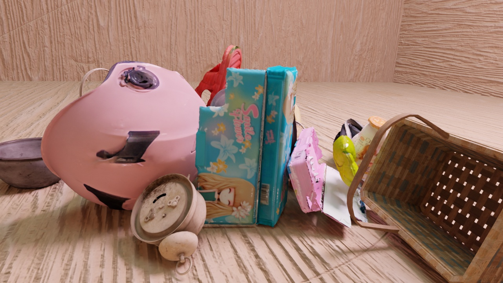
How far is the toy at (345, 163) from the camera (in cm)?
57.3
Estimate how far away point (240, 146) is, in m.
0.470
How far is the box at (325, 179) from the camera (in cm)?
60.3
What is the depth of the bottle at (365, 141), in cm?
61.8
